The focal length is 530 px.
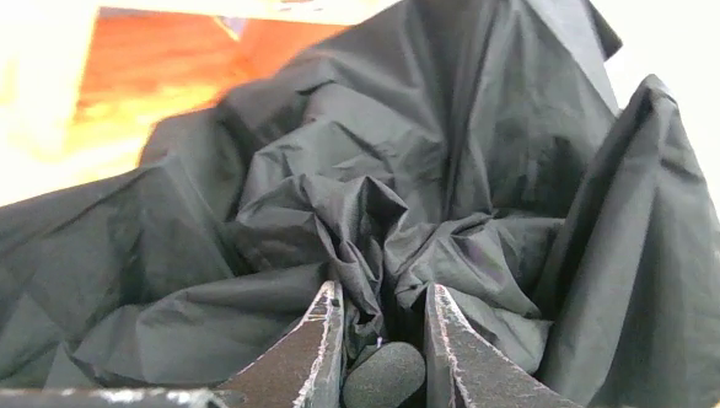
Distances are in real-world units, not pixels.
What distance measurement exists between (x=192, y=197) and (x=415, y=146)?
9.2 cm

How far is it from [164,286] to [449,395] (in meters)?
0.151

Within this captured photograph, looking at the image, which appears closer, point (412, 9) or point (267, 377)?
point (267, 377)

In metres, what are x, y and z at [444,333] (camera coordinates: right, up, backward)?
(0.017, -0.026, -0.104)

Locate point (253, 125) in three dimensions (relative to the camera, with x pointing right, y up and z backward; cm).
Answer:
(-4.4, 3.2, -22.6)

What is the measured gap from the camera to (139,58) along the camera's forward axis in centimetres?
78.8

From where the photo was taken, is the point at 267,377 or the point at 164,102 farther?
the point at 164,102

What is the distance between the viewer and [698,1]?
24.19 inches

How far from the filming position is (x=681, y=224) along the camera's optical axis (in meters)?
0.179

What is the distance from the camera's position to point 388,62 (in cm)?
25.6

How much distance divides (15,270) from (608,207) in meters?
0.212

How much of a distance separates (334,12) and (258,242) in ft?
1.905

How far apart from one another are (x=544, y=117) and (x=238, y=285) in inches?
5.69

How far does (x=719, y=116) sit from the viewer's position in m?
0.622

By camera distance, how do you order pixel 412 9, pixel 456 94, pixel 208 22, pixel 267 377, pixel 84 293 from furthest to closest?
pixel 208 22 → pixel 412 9 → pixel 456 94 → pixel 84 293 → pixel 267 377

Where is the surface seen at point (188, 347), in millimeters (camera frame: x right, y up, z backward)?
(-58, -49, -181)

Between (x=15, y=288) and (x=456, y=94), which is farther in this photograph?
(x=456, y=94)

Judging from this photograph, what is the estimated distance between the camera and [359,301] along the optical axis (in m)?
0.145

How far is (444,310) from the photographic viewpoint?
0.387ft

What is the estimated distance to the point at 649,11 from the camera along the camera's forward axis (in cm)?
64.9

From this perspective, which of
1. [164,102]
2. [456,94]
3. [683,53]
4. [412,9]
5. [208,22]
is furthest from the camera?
[208,22]

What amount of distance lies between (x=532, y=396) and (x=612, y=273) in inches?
4.79

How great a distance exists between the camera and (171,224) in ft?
0.653
